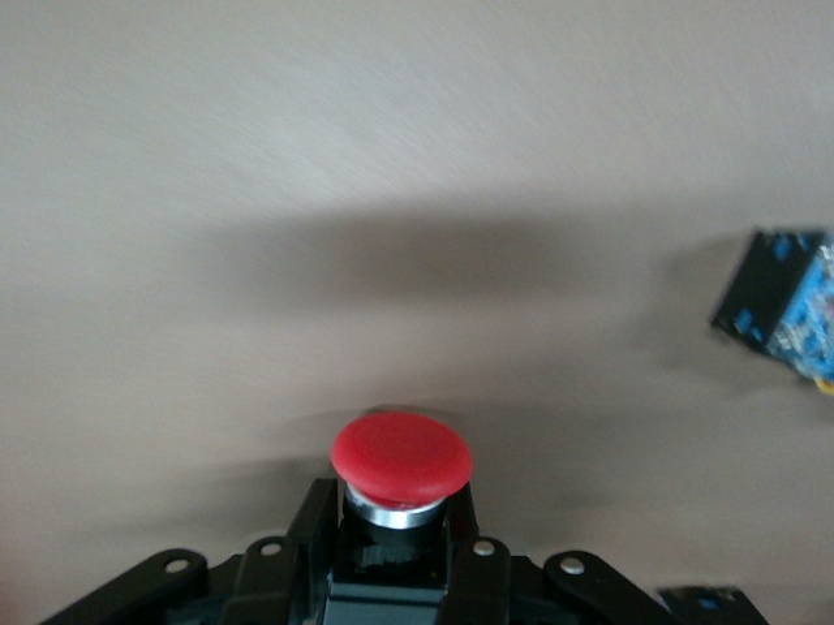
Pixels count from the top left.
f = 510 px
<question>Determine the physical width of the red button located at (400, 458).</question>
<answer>3.9 cm.</answer>
